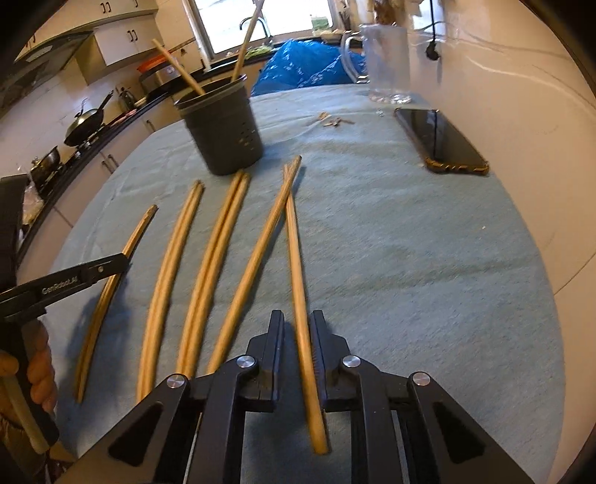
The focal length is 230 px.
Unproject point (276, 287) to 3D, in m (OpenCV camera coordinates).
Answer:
(-0.011, 0.019, 0.146)

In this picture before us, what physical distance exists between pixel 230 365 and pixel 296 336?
56mm

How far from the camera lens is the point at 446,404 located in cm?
4.9

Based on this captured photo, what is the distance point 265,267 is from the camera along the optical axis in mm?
158

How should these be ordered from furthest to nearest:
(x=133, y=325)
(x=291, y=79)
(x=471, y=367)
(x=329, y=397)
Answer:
1. (x=291, y=79)
2. (x=133, y=325)
3. (x=471, y=367)
4. (x=329, y=397)

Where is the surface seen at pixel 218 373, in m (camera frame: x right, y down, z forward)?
(-0.026, 0.041, 0.070)

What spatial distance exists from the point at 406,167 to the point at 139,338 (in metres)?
0.281

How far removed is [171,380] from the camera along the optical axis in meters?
0.063

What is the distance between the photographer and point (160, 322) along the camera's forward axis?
0.468ft

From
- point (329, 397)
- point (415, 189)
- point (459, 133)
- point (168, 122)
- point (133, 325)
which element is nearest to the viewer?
point (329, 397)

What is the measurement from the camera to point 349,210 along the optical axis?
0.566ft

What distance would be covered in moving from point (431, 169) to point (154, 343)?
28.0 cm

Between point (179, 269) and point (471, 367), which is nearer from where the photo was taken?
point (471, 367)

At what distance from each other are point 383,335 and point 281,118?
0.332 meters

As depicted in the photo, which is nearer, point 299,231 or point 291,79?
point 299,231

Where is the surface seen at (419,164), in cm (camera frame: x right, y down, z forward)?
(12.6, -9.3, 19.1)

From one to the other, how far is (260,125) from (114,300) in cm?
31.1

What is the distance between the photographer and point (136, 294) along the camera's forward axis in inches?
6.62

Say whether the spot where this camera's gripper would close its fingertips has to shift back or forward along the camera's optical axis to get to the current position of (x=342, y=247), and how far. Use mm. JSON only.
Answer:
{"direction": "forward", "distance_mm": 25}

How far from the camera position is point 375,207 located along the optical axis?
0.169m

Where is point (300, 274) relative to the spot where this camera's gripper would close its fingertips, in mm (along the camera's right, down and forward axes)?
(3, -26, 14)

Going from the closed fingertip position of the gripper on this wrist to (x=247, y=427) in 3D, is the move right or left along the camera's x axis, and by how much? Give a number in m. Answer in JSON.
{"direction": "left", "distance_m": 0.026}

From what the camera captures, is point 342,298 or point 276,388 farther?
point 342,298

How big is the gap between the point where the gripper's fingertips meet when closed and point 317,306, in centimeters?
1.5

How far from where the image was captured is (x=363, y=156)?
21.2 cm

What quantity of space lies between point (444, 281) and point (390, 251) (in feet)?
0.140

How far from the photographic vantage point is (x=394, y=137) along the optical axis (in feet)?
0.745
